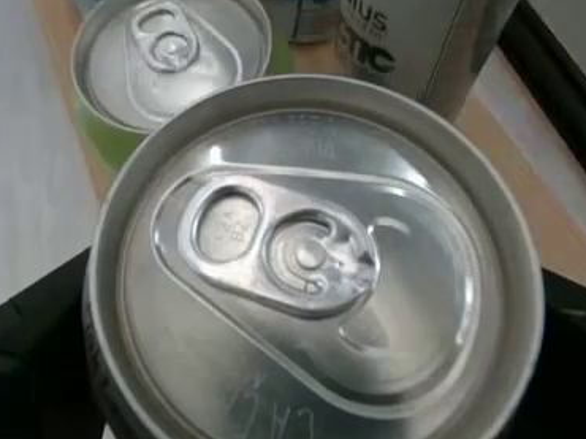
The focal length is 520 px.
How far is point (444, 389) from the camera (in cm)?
5.9
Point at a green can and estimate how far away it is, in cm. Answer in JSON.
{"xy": [176, 35], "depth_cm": 14.5}
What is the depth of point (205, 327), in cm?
6.4
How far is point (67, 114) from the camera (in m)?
0.34
